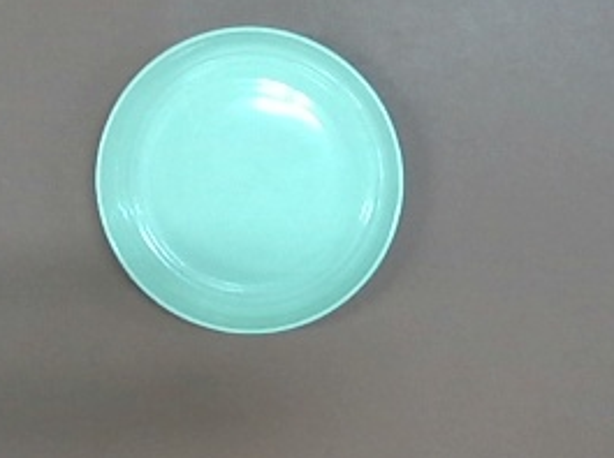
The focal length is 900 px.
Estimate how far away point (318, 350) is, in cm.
62.3
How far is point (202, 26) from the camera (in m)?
0.587
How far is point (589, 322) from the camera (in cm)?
61.8
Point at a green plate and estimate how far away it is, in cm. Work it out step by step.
Location: (249, 181)
Edges: (96, 181), (404, 181)
Size in pixels = 404 - 96 = 308 px
Real size ~ 19.9 cm
Distance = focal length * real size / size in pixels = 900 * 19.9 / 308 = 58.1 cm
